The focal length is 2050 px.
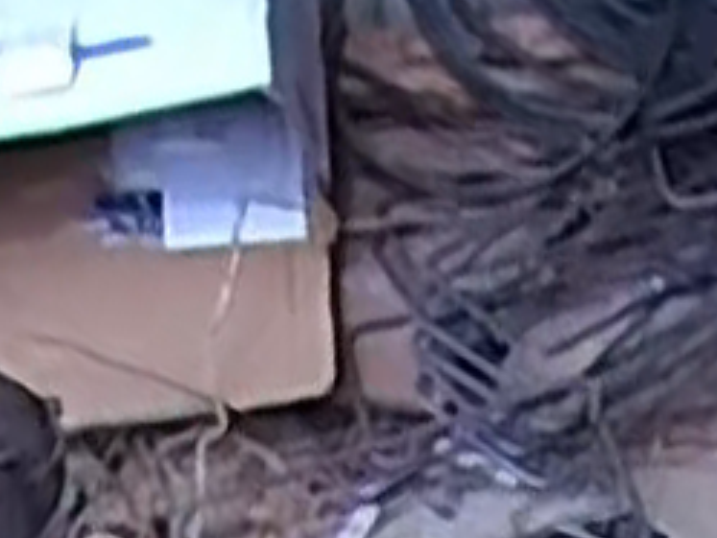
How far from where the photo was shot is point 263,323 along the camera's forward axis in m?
0.959

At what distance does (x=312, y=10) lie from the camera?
1.090 m

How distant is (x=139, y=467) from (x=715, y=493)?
0.261 metres

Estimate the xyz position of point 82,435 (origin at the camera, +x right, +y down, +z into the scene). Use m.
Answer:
(-0.124, 0.075, 0.966)

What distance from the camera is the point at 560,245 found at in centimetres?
100.8

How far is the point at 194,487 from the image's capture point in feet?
3.130

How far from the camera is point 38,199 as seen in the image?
3.412 feet

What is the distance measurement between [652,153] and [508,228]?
0.085 meters

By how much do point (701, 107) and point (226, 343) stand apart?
10.53 inches

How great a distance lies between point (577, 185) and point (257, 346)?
18.8 centimetres

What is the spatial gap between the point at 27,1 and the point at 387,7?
0.711ft

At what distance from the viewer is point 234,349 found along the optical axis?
0.946 meters

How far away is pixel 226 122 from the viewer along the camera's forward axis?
1.005 meters

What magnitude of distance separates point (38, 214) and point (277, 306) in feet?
0.467

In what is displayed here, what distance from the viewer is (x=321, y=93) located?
3.437ft

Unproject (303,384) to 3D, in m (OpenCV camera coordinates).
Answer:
(-0.024, 0.052, 0.944)

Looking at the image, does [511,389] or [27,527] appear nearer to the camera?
[27,527]

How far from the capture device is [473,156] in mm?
1058

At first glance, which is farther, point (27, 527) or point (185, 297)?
point (185, 297)

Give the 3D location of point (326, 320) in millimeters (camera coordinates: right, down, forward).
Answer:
(-14, 24, 976)
